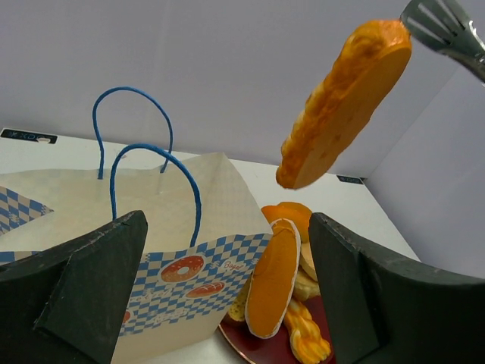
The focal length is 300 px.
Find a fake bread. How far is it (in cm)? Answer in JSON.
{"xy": [371, 62], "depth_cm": 26.9}
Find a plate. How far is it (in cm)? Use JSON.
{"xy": [256, 350], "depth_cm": 50.9}
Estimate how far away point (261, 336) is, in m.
0.493
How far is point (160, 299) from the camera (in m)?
0.336
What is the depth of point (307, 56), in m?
0.734
